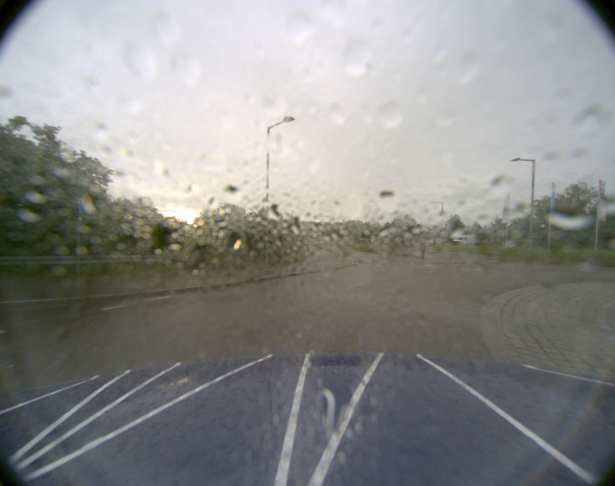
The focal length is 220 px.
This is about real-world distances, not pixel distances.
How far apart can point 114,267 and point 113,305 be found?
5.47 metres

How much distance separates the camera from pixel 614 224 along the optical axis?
30204 mm

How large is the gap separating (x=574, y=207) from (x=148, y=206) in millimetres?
60215

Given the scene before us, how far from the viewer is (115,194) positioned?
17165 mm

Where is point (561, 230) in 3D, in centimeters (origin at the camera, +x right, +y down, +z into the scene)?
(3918, -239, 3347)

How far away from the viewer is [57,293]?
639cm

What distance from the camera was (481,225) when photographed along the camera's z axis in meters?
52.4

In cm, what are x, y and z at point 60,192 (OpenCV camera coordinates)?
(-957, -205, 834)

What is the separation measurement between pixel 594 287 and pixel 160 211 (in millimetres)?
25729

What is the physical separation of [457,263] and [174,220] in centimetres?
2299

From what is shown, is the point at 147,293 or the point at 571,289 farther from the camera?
the point at 571,289

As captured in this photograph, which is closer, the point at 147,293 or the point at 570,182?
the point at 147,293

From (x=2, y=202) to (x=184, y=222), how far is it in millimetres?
12823

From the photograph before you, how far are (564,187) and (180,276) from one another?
5983 centimetres

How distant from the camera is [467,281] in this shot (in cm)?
925

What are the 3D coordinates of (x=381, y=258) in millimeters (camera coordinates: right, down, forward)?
(7514, 1348, 22433)

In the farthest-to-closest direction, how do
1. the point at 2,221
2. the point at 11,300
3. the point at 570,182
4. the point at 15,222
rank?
the point at 570,182
the point at 15,222
the point at 2,221
the point at 11,300

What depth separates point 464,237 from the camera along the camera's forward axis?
48667 millimetres

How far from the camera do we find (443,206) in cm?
3629

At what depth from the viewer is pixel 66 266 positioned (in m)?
8.27

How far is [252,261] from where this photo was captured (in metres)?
18.4

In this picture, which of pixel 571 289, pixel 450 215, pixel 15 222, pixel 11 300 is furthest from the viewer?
pixel 450 215

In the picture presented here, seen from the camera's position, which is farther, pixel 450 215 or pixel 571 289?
pixel 450 215
